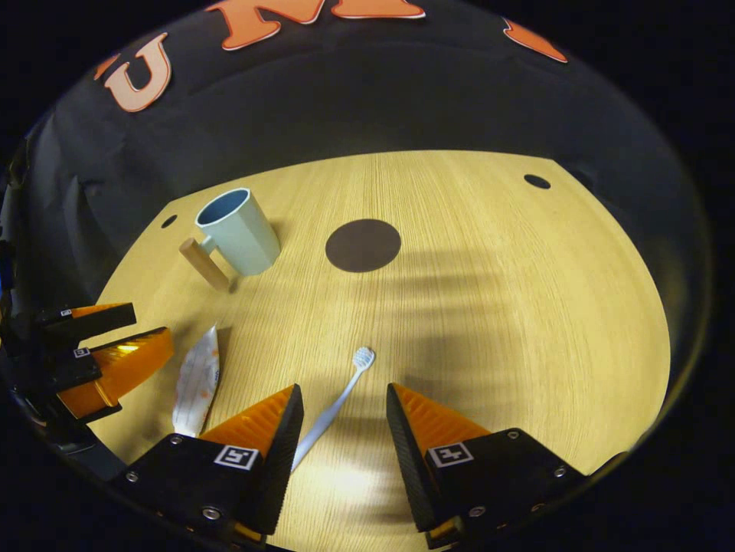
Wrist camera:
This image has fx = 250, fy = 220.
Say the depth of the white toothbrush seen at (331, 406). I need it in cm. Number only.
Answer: 17.7
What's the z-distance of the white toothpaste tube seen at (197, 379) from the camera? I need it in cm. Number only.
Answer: 17.5
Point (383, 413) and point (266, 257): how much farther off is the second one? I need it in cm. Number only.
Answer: 11.2
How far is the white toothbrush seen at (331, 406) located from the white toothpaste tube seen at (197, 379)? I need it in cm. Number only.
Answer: 13.5
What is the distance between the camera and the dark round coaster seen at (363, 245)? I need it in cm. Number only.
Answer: 29.3
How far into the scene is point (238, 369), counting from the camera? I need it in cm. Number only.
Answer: 20.7
